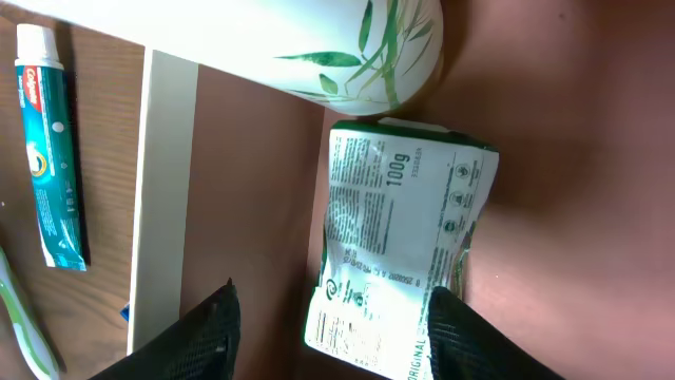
Which vertical edge of the frame is not the closest one to the toothpaste tube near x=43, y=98, left or right?
Answer:
Right.
Would lifting the toothpaste tube straight up in the picture leave it on the right side of the image?
Answer:
No.
